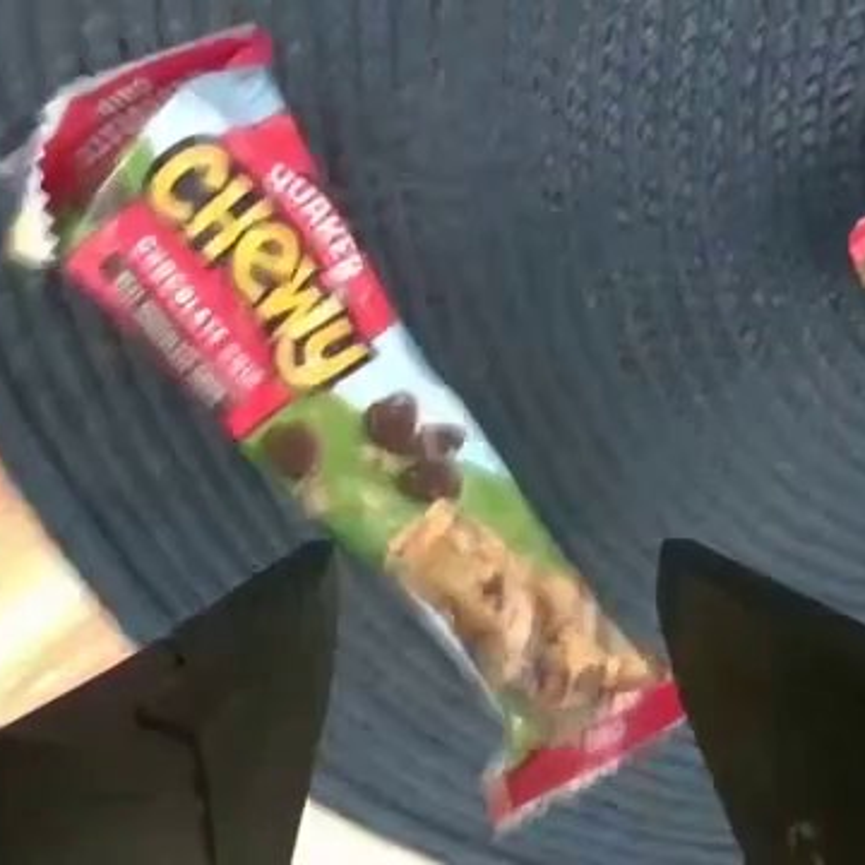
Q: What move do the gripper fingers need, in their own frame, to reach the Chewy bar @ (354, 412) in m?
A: About 0.020 m left, 0.023 m up and 0.000 m forward.
